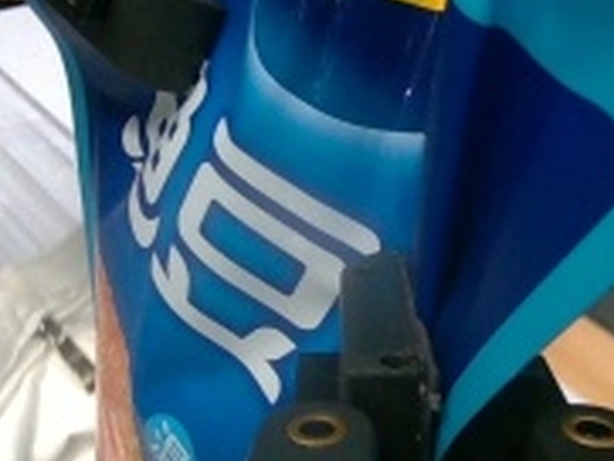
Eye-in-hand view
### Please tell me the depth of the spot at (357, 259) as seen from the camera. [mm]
129 millimeters

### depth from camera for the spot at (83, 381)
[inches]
12.0 inches

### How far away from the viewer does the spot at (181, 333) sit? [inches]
5.9 inches

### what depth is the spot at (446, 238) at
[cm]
8.1 centimeters

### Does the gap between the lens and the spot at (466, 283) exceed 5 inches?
no

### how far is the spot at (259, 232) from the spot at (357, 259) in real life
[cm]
2.2 centimeters

